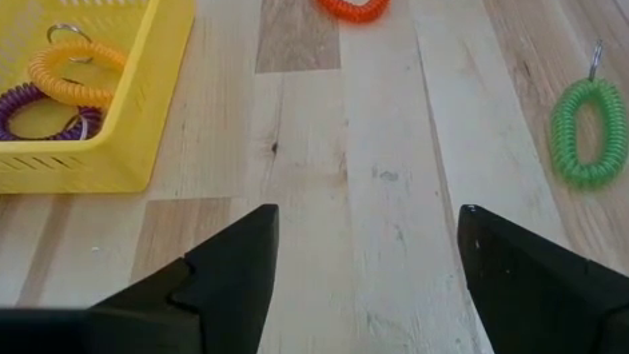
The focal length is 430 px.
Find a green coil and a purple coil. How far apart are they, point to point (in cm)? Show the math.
Green coil: pixel (589, 177), depth ≈ 18.6 cm
Purple coil: pixel (23, 94), depth ≈ 21.4 cm
Difference in the image plane ≈ 26.8 cm
Depth difference = 21.4 - 18.6 = 2.8 cm
Straight-line distance = sqrt(difference in the image plane^2 + depth difference^2) = sqrt(26.8^2 + 2.8^2) = 26.9 cm
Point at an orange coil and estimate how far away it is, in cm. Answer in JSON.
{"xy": [355, 12], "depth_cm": 24.8}
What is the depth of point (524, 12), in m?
0.25
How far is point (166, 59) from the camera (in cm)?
20.5
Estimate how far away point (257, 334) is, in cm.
8.8
